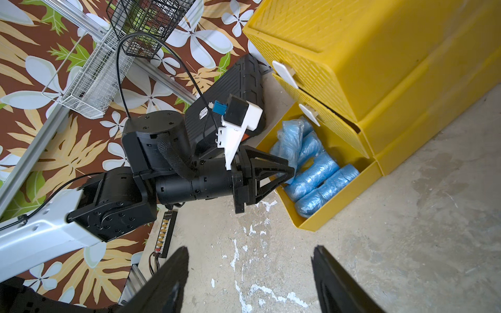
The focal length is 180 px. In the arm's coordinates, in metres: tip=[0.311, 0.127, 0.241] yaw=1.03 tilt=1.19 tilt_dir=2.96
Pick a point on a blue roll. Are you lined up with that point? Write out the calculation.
Blue roll: at (310, 203)
Going straight down, the gripper lands at: (360, 272)
Offset right in the picture ≈ -0.036 m
Offset up in the picture ≈ 0.087 m
Picture right, in the arm's axes = (cos(yaw), sin(yaw)) = (cos(1.03), sin(1.03)) = (0.515, 0.857)
Picture up, in the arm's axes = (-sin(yaw), cos(yaw)) = (-0.857, 0.515)
Move = offset right × picture right + offset up × picture up = -0.036 × (0.515, 0.857) + 0.087 × (-0.857, 0.515) = (-0.093, 0.014) m
Target = tip + move = (0.311, 0.127) + (-0.093, 0.014) = (0.218, 0.141) m
Distance to move = √((-0.093)² + 0.014²) = 0.094 m
Lined up (within 0.02 m)? 0.094 ≥ 0.02, so no
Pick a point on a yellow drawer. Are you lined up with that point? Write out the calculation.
Yellow drawer: at (352, 46)
Going straight down, the gripper lands at: (360, 272)
Offset right in the picture ≈ 0.082 m, ignoring height (the point only appears left of the landing spot because of the viewpoint)
Offset up in the picture ≈ 0.106 m
Picture right, in the arm's axes = (cos(yaw), sin(yaw)) = (cos(1.03), sin(1.03)) = (0.515, 0.857)
Picture up, in the arm's axes = (-sin(yaw), cos(yaw)) = (-0.857, 0.515)
Move = offset right × picture right + offset up × picture up = 0.082 × (0.515, 0.857) + 0.106 × (-0.857, 0.515) = (-0.049, 0.125) m
Target = tip + move = (0.311, 0.127) + (-0.049, 0.125) = (0.262, 0.252) m
Distance to move = √((-0.049)² + 0.125²) = 0.134 m
Lined up (within 0.02 m)? 0.134 ≥ 0.02, so no
